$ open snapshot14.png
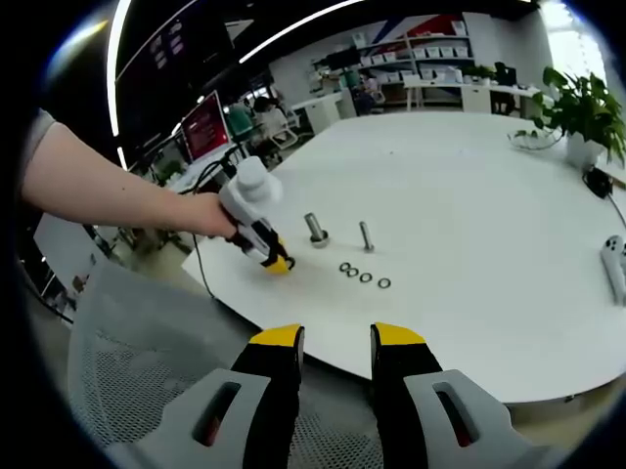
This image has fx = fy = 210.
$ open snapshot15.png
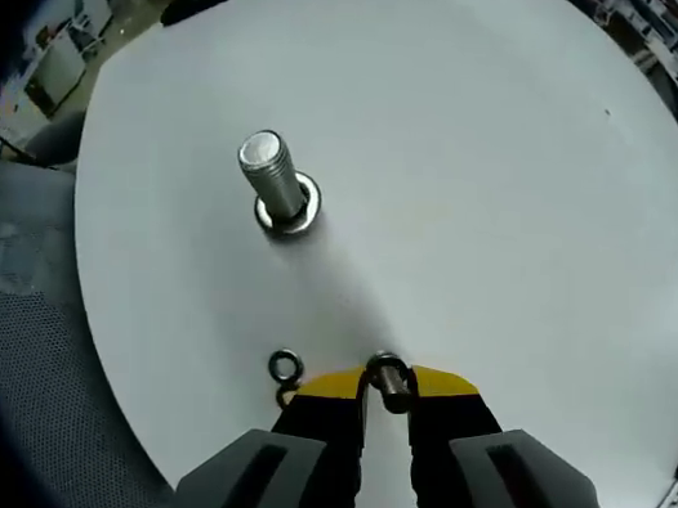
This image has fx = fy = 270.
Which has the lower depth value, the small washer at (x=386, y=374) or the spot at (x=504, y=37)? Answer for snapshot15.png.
The small washer at (x=386, y=374).
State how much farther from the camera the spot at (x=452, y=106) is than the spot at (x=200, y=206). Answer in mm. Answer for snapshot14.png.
2879 mm.
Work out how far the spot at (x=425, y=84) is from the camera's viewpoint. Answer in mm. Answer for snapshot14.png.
1930 mm.
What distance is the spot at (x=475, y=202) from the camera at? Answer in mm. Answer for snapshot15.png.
159 mm.
